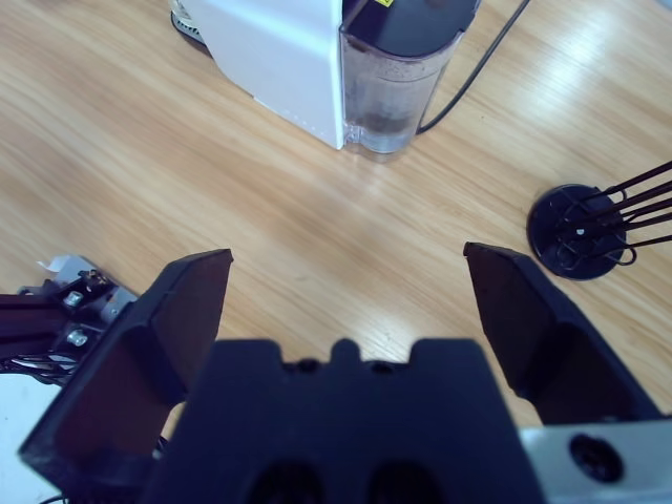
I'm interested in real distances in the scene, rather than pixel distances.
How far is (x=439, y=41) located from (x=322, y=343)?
0.949ft

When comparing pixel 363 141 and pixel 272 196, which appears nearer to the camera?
pixel 363 141

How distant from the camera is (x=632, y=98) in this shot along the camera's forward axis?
0.37m

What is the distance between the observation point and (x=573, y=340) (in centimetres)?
7.1

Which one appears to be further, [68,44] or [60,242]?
[68,44]

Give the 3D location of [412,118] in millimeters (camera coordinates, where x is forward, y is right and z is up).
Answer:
(288, 62, 137)

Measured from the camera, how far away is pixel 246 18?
245mm

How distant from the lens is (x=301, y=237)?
362mm

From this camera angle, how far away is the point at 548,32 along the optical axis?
384 mm

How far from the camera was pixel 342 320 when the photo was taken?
1.151ft

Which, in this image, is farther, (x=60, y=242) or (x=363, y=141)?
(x=60, y=242)

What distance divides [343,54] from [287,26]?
0.158 ft

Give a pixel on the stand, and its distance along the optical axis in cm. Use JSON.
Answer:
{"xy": [575, 232], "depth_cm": 34.7}

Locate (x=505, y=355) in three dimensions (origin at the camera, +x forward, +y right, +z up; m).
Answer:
(0.094, 0.049, -0.027)

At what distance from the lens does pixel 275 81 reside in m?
0.31

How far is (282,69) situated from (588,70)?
1.238 ft

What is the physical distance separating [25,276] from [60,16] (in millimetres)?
355

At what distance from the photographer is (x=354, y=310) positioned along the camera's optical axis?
0.35m
